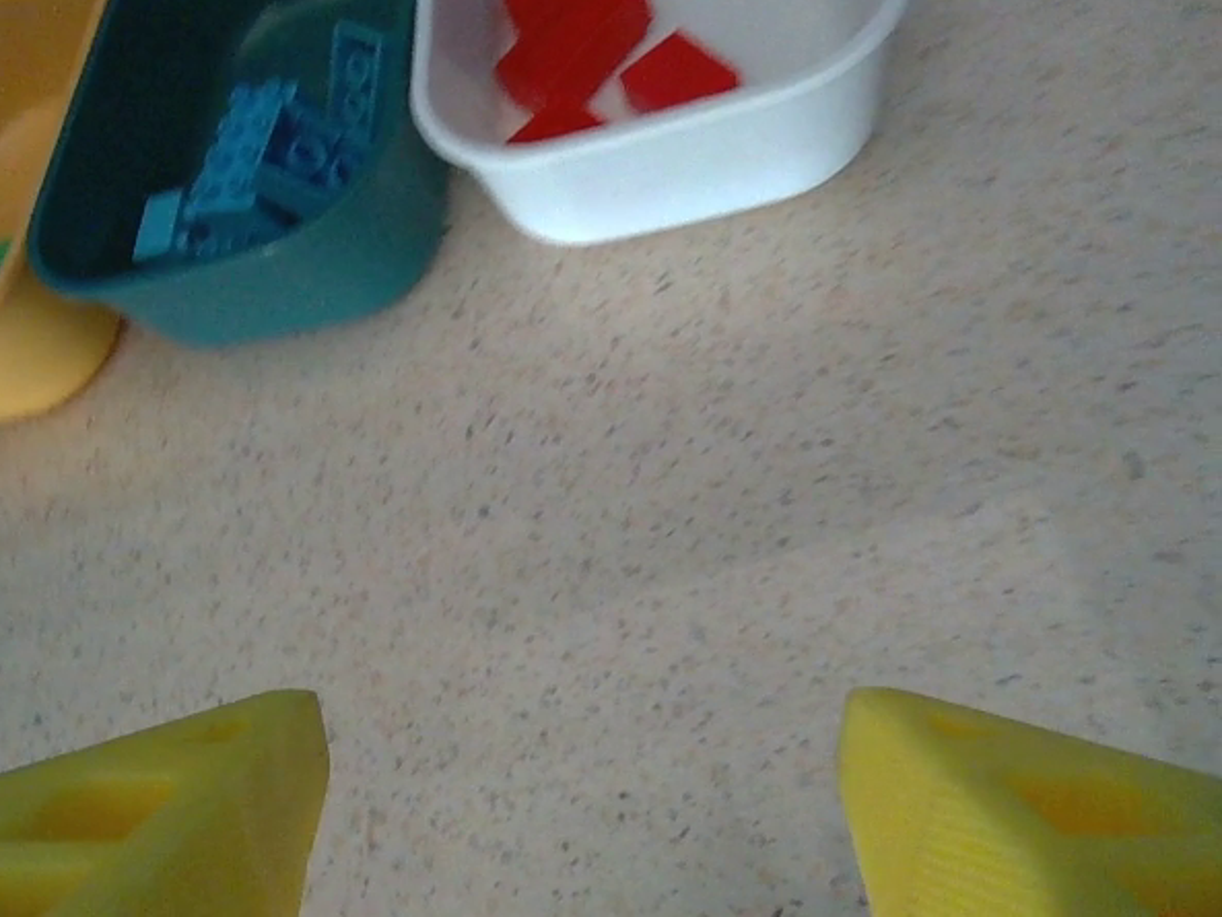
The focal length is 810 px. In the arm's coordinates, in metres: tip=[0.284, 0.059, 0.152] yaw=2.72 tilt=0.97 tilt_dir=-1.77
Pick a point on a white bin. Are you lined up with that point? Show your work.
White bin: at (800, 5)
Spot straight below the gripper: (745, 795)
Gap right in the image ~ 0.054 m
Gap up in the image ~ 0.287 m
Image right, in the arm's axes = (cos(yaw), sin(yaw)) = (cos(2.72), sin(2.72)) = (-0.912, 0.409)
Image up, in the arm's axes = (-sin(yaw), cos(yaw)) = (-0.409, -0.912)
Move = gap right * image right + gap up * image up = 0.054 * (-0.912, 0.409) + 0.287 * (-0.409, -0.912) = (-0.167, -0.240) m
Target = tip + move = (0.284, 0.059) + (-0.167, -0.240) = (0.117, -0.181) m
Distance to move = sqrt((-0.167)**2 + (-0.240)**2) = 0.292 m
Lined up (within 0.02 m)? 0.292 >= 0.02, so no
